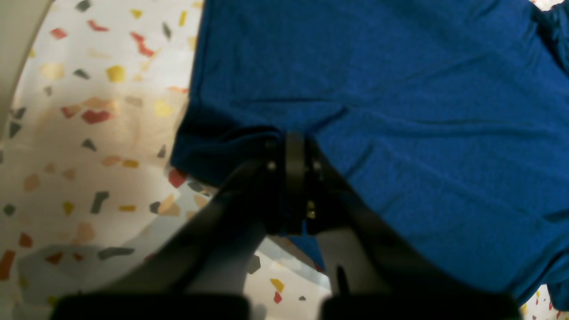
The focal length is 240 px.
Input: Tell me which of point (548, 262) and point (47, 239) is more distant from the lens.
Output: point (548, 262)
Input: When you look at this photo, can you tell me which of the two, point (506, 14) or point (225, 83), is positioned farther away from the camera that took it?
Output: point (506, 14)
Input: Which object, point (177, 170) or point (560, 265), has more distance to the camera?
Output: point (560, 265)
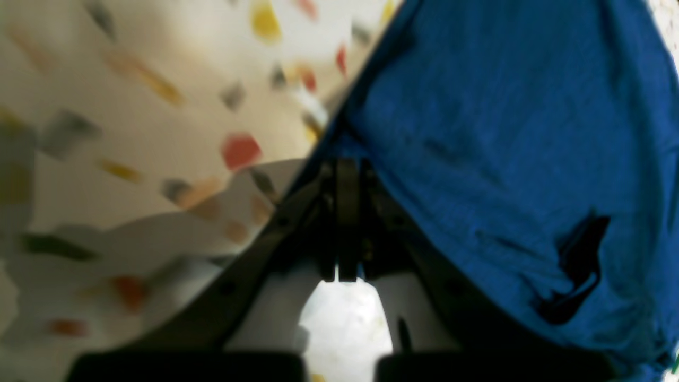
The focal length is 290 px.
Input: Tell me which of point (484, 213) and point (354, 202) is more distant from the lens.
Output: point (484, 213)
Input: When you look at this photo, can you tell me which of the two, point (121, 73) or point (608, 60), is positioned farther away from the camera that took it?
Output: point (608, 60)
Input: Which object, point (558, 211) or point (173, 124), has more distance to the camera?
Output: point (558, 211)
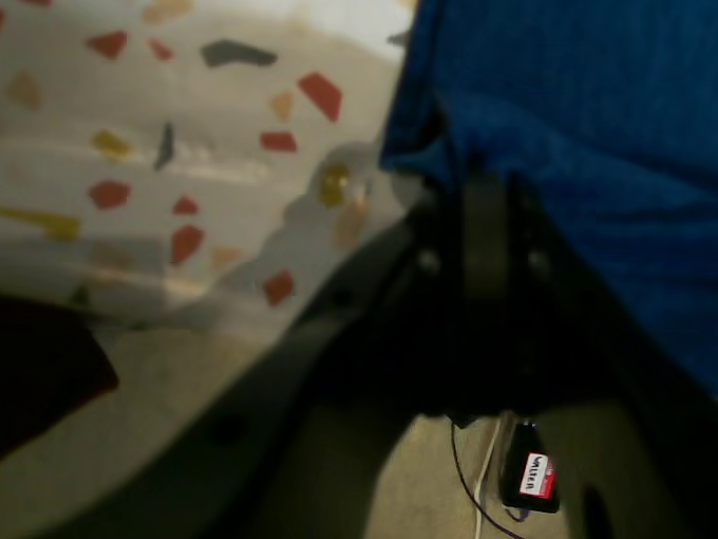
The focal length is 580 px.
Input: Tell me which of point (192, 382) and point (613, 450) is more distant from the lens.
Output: point (192, 382)
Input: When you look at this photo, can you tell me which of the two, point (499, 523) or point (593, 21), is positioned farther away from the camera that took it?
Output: point (499, 523)
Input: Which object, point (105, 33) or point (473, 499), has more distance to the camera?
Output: point (473, 499)
